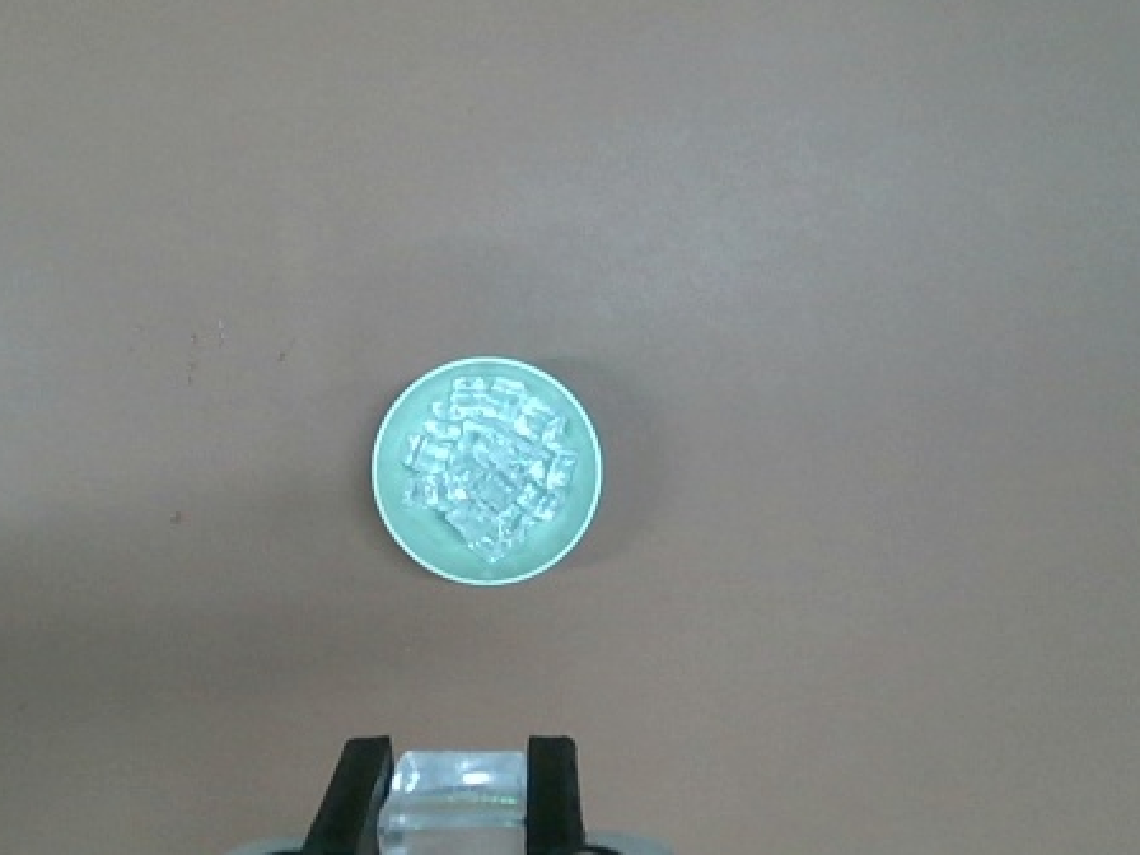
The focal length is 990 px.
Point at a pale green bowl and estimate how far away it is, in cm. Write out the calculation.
Position in the image: (423, 533)
Edges: (372, 470), (599, 470)
Size in the image = 599 - 372 = 227 px
Actual size: about 13.4 cm
Depth = focal length * actual size / size in the image = 990 * 13.4 / 227 = 58.4 cm
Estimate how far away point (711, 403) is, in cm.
61.8
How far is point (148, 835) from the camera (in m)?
0.649
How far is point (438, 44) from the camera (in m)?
0.599
